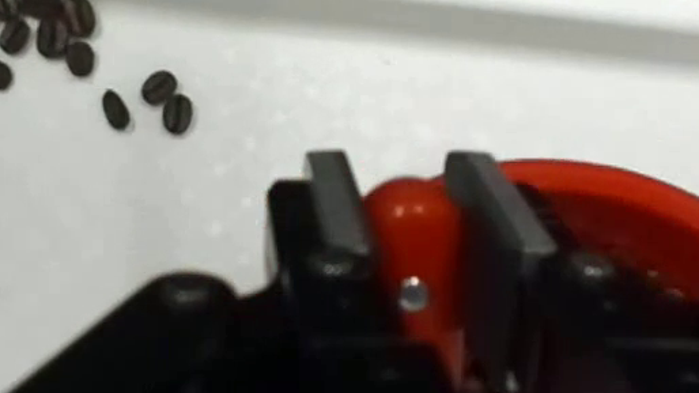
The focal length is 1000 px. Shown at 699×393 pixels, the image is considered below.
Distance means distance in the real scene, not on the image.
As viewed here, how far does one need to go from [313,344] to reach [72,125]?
0.17 meters

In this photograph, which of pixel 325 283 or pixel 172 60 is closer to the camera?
pixel 325 283

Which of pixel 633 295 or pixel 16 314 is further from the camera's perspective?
pixel 16 314

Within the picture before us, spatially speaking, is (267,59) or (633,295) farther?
(267,59)

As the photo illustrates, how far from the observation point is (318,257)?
0.13 meters

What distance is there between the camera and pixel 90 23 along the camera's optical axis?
0.867 ft

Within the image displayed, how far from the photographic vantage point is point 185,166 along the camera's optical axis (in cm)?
27.0

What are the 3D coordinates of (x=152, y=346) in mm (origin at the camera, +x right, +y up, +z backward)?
(-22, -17, -110)

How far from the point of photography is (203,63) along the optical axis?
0.898 feet

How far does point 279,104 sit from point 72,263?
71mm

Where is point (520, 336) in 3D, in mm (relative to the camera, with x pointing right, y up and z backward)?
(23, -19, -144)

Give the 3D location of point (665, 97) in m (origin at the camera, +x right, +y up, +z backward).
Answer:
(0.090, 0.029, -0.303)

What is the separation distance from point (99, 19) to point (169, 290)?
0.550ft

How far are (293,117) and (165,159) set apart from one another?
0.124ft

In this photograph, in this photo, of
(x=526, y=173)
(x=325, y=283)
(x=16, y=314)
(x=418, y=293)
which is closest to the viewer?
(x=325, y=283)

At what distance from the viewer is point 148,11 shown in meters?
0.27

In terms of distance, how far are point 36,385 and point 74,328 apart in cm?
16.1

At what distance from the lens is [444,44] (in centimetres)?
28.9

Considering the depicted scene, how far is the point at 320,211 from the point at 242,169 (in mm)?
126

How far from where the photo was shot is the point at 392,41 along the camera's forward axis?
0.939 feet

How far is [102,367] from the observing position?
0.11 m

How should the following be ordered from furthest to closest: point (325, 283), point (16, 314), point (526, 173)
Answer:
point (16, 314), point (526, 173), point (325, 283)

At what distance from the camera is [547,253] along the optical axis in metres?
0.14
